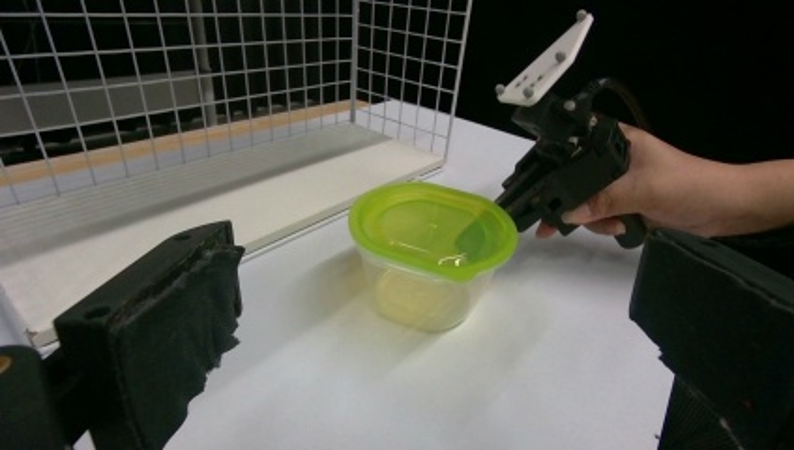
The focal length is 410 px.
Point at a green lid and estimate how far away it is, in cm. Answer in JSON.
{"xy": [426, 225], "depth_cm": 30.2}
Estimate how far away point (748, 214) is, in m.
0.290
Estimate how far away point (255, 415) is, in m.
0.199
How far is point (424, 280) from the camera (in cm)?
23.5
